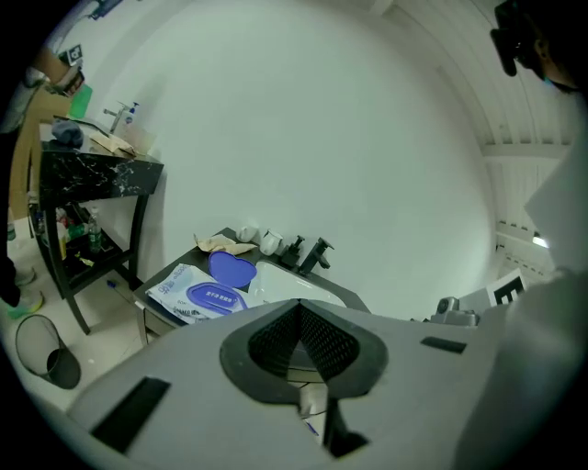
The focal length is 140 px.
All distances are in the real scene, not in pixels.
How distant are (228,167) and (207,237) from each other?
0.325 metres

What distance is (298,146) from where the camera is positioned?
526mm

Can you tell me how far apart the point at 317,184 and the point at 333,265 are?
15.96 inches

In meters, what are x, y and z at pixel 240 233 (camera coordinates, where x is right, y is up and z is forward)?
(-0.210, 0.000, 0.503)

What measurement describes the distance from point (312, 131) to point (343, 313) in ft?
2.151

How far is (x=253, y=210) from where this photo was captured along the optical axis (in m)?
0.574

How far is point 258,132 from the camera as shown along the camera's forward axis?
492mm

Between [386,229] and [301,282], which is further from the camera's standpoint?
[386,229]

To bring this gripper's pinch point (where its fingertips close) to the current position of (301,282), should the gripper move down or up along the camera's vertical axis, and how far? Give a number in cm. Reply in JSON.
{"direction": "down", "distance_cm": 15.5}

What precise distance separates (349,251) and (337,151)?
1.573 ft

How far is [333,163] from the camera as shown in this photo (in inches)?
21.97

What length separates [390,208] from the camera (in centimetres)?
63.5

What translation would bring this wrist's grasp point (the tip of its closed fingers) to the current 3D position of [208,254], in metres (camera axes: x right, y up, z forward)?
(-0.245, -0.004, 0.227)

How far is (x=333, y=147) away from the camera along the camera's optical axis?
1.766ft

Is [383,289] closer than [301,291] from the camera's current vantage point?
No

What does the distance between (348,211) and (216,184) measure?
1.971ft

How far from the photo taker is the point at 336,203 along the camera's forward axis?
23.77 inches

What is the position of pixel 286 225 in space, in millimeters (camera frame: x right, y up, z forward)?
(-42, 37, 606)

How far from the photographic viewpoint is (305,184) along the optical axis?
571 mm

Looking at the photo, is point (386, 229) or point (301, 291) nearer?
point (301, 291)

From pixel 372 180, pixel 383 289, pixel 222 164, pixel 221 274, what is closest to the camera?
pixel 221 274

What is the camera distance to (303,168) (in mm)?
552

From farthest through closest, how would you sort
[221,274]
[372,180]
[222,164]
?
[372,180] > [222,164] > [221,274]

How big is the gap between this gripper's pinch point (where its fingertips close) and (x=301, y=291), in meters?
0.472

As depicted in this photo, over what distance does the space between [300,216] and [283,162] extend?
243 mm

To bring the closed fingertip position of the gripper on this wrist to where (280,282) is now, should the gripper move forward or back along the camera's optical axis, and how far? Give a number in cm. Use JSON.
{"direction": "forward", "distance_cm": 41.1}

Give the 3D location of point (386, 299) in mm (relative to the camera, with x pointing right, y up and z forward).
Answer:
(622, -455, 802)
